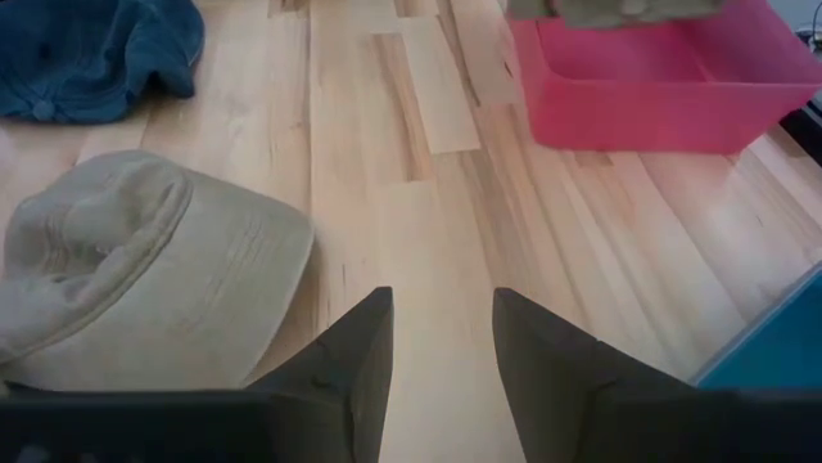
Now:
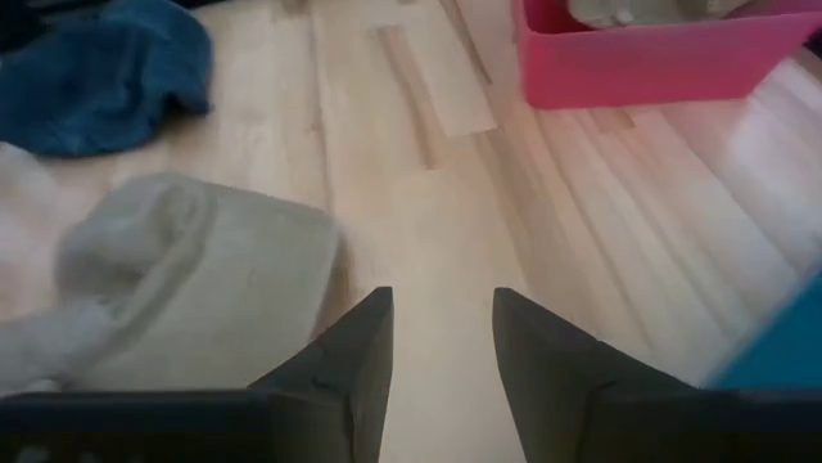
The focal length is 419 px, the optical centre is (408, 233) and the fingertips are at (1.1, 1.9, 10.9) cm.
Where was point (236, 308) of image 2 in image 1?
[201, 300]
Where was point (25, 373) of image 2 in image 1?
out of view
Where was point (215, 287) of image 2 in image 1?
[180, 276]
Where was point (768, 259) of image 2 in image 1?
[722, 306]
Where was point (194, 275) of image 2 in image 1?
[159, 261]
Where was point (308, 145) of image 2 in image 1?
[292, 143]
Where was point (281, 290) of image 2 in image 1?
[250, 285]
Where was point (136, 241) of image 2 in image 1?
[101, 219]
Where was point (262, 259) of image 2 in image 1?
[233, 251]
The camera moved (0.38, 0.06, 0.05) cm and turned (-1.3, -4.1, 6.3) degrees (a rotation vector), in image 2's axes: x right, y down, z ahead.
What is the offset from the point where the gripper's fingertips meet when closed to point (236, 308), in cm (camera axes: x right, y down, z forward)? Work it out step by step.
Same point in image 1: (201, 300)
Lens distortion: small
With the camera's turn undone = (201, 300) rotated by (1.3, 4.1, -6.3) degrees = (245, 308)
Parallax in x = 245 - 236 = 9 px, too small to triangulate
Estimated depth: about 22.3 cm
Right of the camera = (x - centre x) * depth / focal length = (236 - 408) * 22.3 / 419 = -9.2 cm
Down from the camera = (y - centre y) * depth / focal length = (308 - 233) * 22.3 / 419 = 4.0 cm
From the fingertips = (right, down, depth) - fingertips = (-9.2, 4.0, 22.3) - (1.1, 1.9, 10.9) = (-10.3, 2.1, 11.4) cm
Between the fingers? no
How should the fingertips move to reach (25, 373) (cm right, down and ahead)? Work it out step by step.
Same point in image 1: out of view, so can't triangulate
Estimated depth: about 20.9 cm
Right of the camera: about -19.3 cm
Down from the camera: about 7.0 cm
From the fingertips = (right, down, depth) - fingertips = (-19.3, 7.0, 20.9) - (1.1, 1.9, 10.9) = (-20.4, 5.1, 10.0) cm
Between the fingers? no
